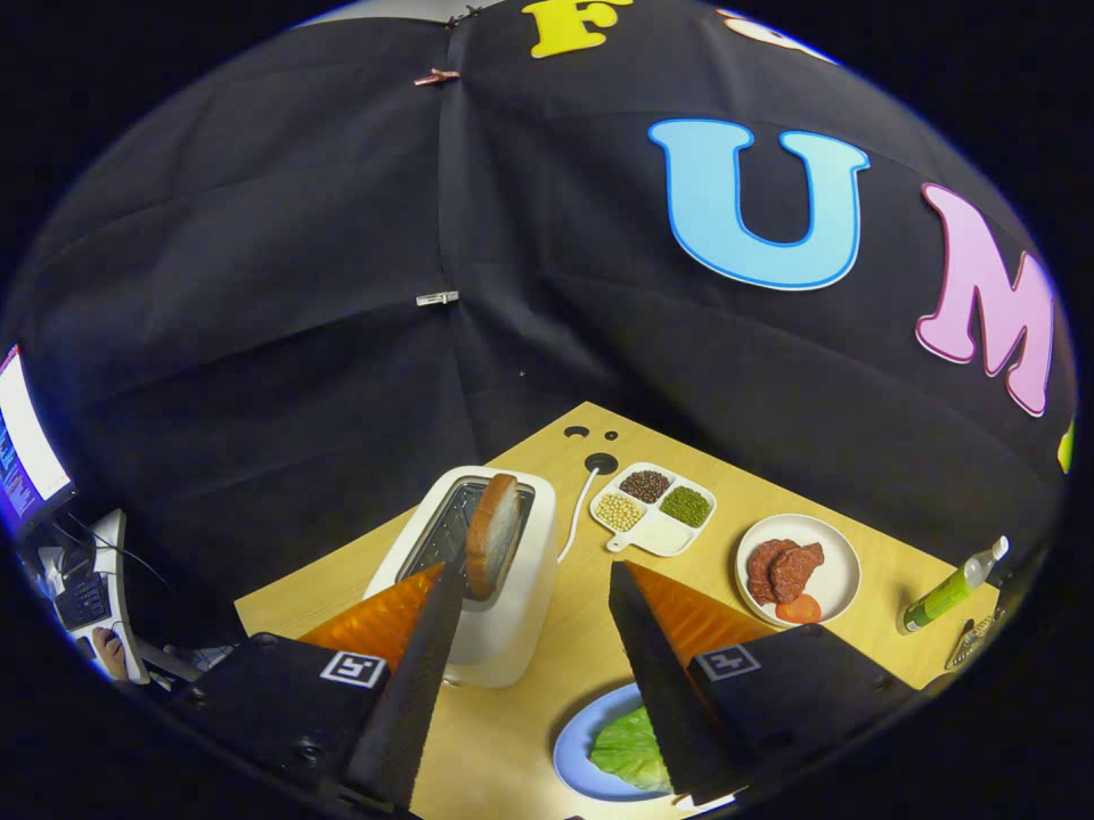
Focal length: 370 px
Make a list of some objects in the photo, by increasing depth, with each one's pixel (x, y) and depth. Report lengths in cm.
white toaster: [496, 637]; 21.9 cm
bread slice: [495, 522]; 25.8 cm
brown meat patty: [790, 572]; 35.1 cm
brown meat patty: [759, 587]; 35.7 cm
white divided tray: [658, 533]; 45.9 cm

